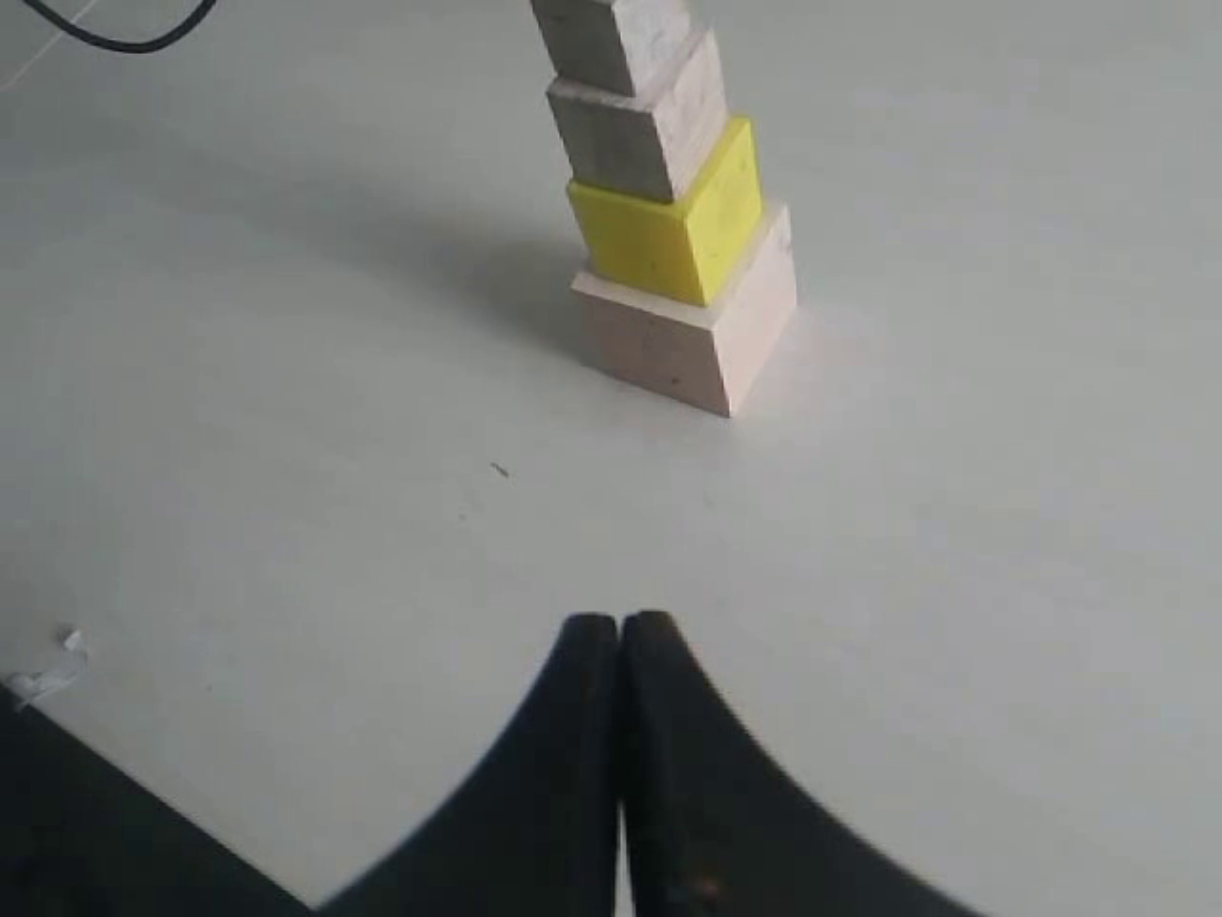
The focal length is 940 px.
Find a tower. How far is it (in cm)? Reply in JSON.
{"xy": [674, 226], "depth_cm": 39.0}
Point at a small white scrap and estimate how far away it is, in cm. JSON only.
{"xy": [54, 665], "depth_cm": 50.9}
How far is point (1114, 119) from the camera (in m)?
0.54
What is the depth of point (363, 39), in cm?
74.2
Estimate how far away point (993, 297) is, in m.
0.49
